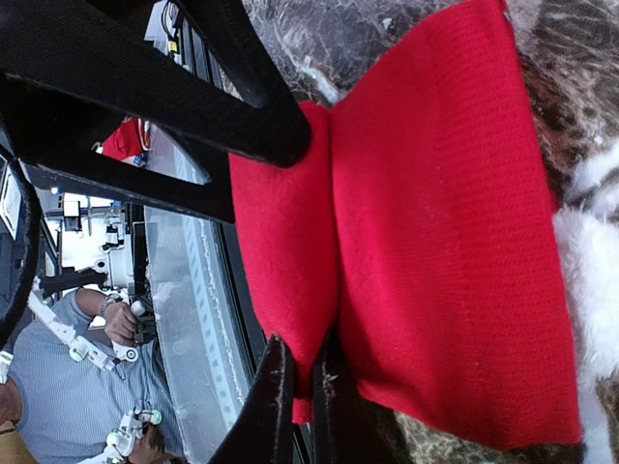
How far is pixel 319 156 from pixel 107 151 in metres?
0.60

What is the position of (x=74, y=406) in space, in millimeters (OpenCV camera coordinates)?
(-632, 488, 696)

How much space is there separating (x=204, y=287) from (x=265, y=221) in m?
0.15

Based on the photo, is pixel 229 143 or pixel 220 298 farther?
pixel 220 298

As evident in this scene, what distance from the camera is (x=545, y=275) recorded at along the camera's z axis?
0.04 metres

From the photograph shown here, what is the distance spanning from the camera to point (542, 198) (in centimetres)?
3.7

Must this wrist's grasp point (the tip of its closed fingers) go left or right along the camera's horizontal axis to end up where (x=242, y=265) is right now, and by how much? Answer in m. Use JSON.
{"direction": "left", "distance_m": 0.029}

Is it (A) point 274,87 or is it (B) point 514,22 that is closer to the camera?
(B) point 514,22

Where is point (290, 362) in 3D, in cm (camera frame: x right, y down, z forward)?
(-0.2, 2.8, 6.7)

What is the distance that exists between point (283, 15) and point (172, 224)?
0.793ft

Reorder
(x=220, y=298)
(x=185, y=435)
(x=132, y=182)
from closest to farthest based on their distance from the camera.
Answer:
(x=132, y=182) → (x=220, y=298) → (x=185, y=435)

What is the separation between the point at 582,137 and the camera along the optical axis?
0.122ft

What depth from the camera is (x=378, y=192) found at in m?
0.07

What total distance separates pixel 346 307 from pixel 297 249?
19 millimetres

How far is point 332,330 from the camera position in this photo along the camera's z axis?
0.266ft

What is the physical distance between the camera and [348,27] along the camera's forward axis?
8.2 cm

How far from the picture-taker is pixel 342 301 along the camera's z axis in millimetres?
79

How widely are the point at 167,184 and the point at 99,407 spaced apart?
961 millimetres

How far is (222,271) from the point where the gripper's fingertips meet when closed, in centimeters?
11.7

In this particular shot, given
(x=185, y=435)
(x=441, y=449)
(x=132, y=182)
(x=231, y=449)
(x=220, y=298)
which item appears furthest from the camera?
(x=185, y=435)

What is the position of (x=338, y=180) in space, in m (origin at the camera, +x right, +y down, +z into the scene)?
(0.009, -0.013, 0.079)

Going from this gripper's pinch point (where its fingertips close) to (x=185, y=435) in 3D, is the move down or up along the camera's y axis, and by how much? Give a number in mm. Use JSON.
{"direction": "down", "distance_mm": 285}

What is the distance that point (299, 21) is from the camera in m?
0.10

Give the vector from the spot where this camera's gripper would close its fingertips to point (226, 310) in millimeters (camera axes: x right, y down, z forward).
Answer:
(-43, 15, 102)

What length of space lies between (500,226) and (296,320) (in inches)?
1.90

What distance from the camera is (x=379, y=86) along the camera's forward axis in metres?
0.06

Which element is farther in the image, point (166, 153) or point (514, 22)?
point (166, 153)
